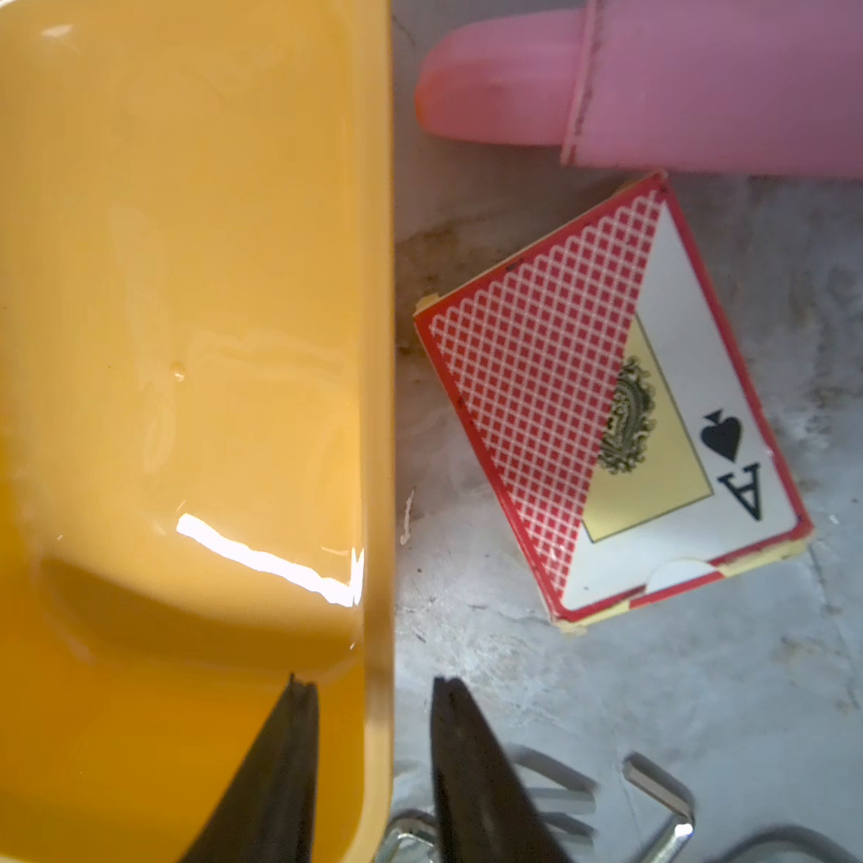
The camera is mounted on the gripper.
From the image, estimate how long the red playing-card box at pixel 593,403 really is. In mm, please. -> 93
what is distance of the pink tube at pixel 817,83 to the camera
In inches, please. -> 3.8
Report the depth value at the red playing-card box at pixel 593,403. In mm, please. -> 123
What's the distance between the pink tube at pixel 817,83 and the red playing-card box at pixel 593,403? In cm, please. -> 7.2
